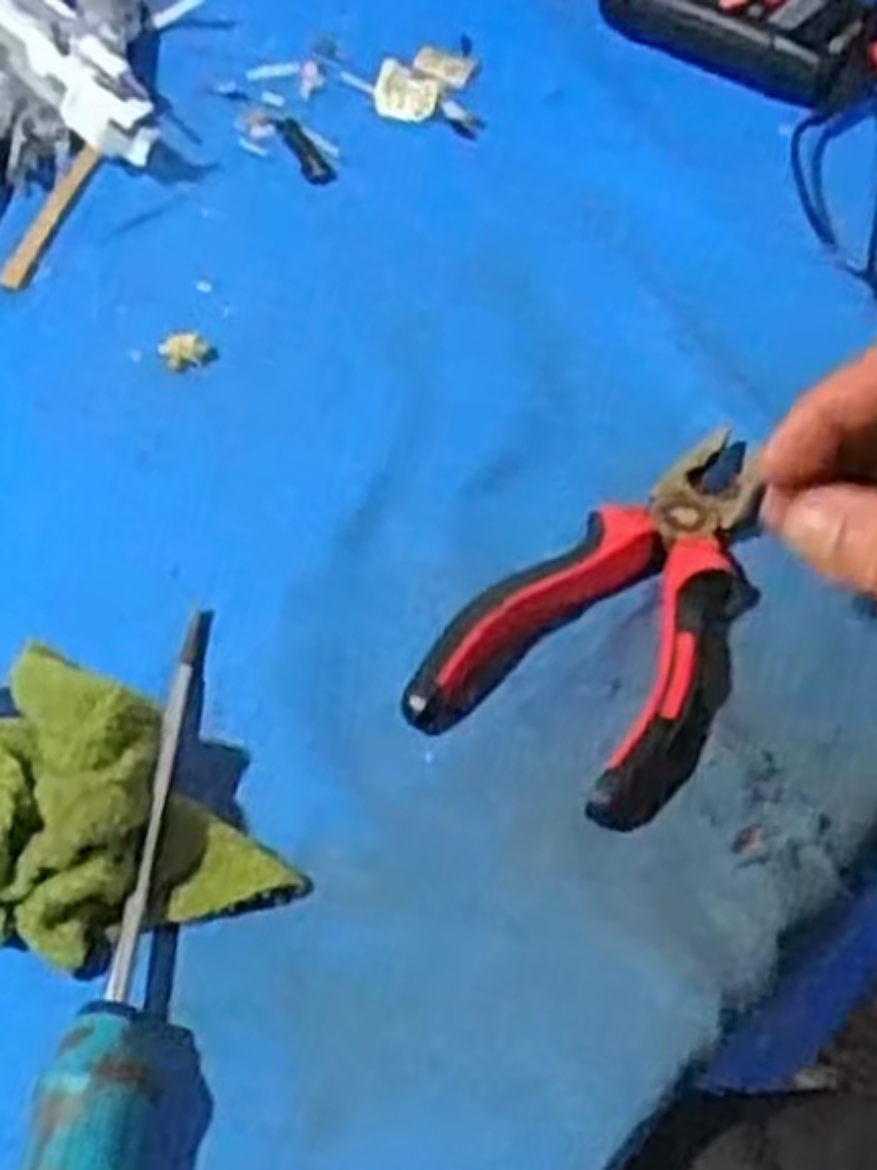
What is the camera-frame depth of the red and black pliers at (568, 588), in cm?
47.8
